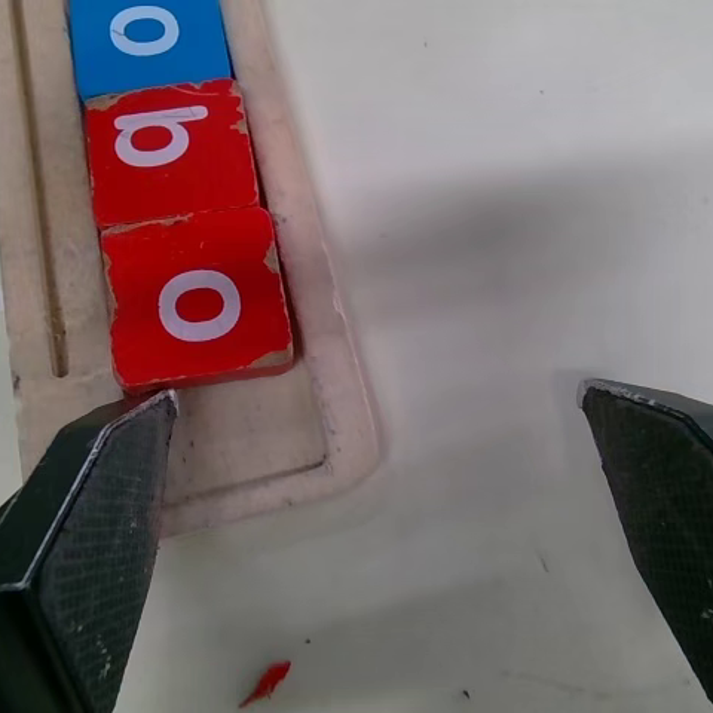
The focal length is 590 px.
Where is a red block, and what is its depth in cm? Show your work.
Pixel: (168, 147)
Edge pixels: (89, 164), (249, 139)
Size in pixels = sqrt((249 - 89)^2 + (164 - 139)^2) = 162 px
Real size: about 3.2 cm
Depth = focal length * real size / size in pixels = 590 * 3.2 / 162 = 11.7 cm
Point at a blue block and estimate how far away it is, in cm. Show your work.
Pixel: (147, 43)
Edge pixels: (73, 51), (222, 27)
Size in pixels = sqrt((222 - 73)^2 + (51 - 27)^2) = 151 px
Real size: about 3.2 cm
Depth = focal length * real size / size in pixels = 590 * 3.2 / 151 = 12.5 cm
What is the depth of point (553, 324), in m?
0.120
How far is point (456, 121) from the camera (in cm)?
13.5
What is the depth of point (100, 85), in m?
0.120
